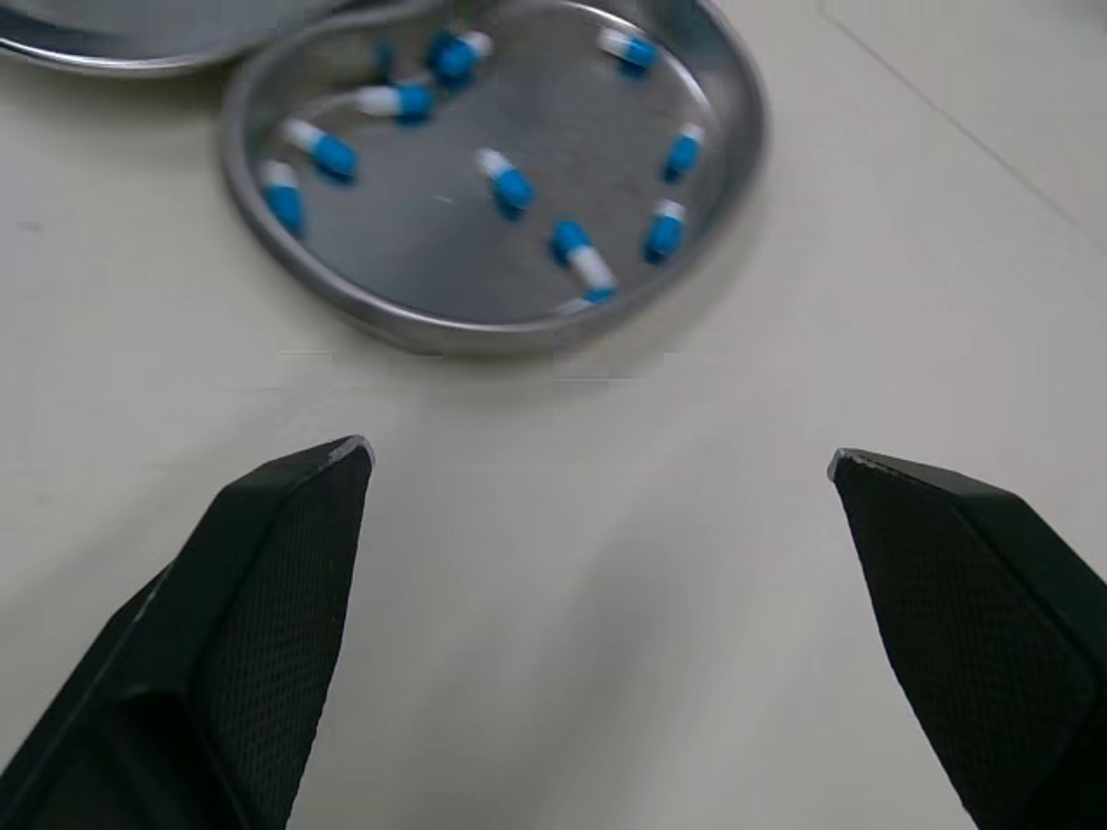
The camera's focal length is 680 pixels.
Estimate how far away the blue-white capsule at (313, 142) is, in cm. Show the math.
Real span ≈ 2.2 cm
Edge pixels: (284, 123), (355, 171)
Span in the image = √((355 − 284)² + (171 − 123)²) = 86 px
Depth = focal length × real span / span in the image = 680 × 2.2 / 86 = 17.4 cm
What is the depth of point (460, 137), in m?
0.210
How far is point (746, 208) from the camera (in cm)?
23.8
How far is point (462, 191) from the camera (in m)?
0.202
